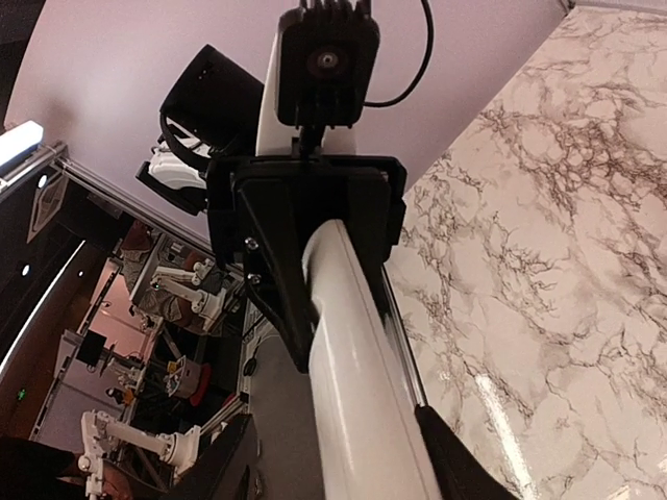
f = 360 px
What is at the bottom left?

a white robot arm

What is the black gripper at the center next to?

The black gripper is next to a marble-patterned surface.

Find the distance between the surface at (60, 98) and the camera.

0.618 metres

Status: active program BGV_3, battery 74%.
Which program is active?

BGV_3

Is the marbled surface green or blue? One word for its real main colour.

White

